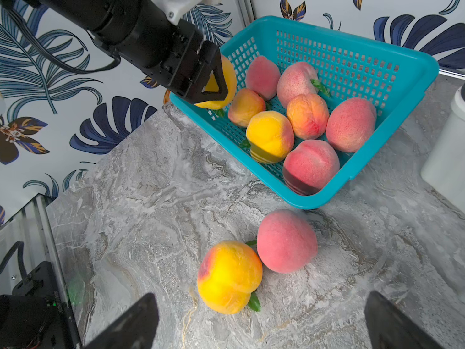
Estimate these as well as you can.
Measured along the approach axis, the fingertips are short of the pink peach at 286,239 by 131 mm.
In the camera picture, the vertical way to aim at the teal basket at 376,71 is up.
The remaining forward travel before the fingers are even with the teal basket is 301 mm.
The planar move that aligns the end effector with the green leaf at 315,83 is 91 mm to the right and 70 mm up.
The gripper's remaining advance to be level with the green leaf at 315,83 is 359 mm.
Measured against the claw, the teal basket lies right.
